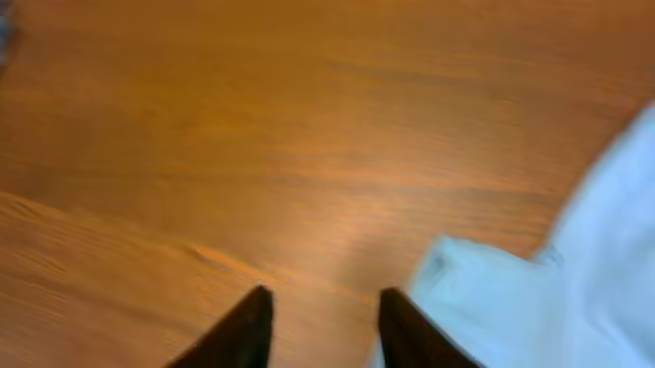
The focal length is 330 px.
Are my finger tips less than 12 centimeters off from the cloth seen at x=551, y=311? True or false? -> False
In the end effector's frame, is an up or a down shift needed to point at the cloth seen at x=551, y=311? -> Down
